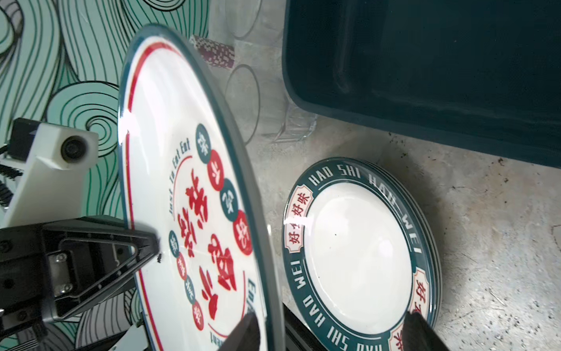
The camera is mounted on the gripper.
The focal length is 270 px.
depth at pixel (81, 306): 218 millimetres
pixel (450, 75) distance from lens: 195 millimetres
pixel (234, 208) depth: 120 millimetres
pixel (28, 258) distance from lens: 219 millimetres
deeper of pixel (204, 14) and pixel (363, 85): pixel (204, 14)
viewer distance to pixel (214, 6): 574 millimetres
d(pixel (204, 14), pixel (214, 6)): 80 millimetres
